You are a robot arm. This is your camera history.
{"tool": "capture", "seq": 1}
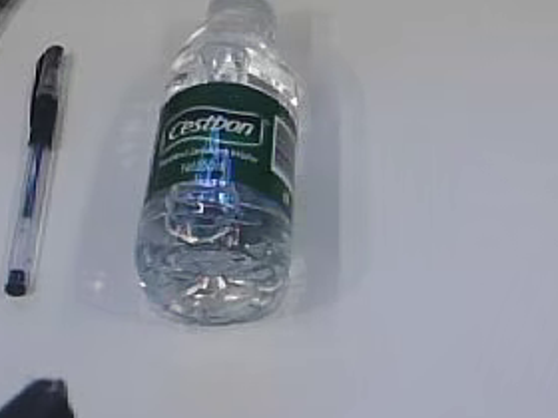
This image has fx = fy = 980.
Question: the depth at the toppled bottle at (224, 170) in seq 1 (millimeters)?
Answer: 373

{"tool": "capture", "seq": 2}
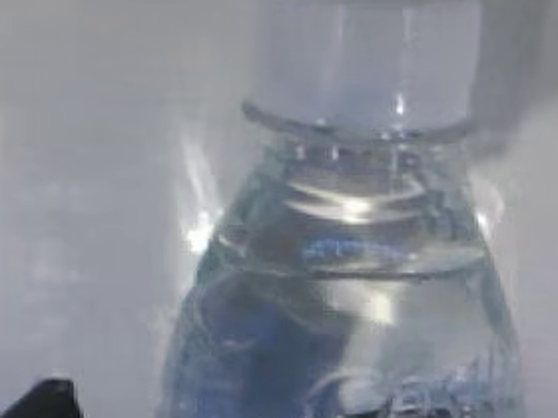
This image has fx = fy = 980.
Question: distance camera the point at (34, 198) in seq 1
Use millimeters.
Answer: 453

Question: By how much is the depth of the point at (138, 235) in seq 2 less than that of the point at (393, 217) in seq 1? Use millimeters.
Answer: 237

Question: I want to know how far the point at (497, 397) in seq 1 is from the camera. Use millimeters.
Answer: 359

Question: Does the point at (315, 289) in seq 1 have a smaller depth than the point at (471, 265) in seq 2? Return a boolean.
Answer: false

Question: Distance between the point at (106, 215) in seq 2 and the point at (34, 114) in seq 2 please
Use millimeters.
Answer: 22

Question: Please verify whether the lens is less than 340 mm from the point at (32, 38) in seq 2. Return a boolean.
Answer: true

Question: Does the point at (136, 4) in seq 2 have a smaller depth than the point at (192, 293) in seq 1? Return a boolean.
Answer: true

